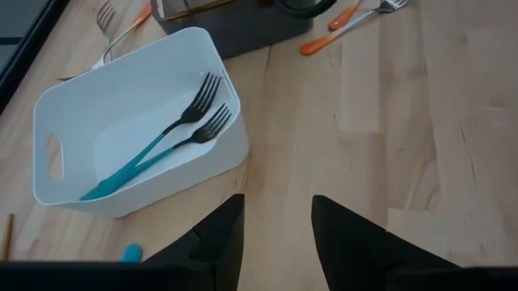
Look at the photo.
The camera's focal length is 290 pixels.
The white tray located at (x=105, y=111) lies to the gripper's left.
In this image, the blue-handled utensil located at (x=195, y=111) sits on the gripper's left.
The forward offset of the white tray from the gripper's fingertips along the tool axis is 24 centimetres.
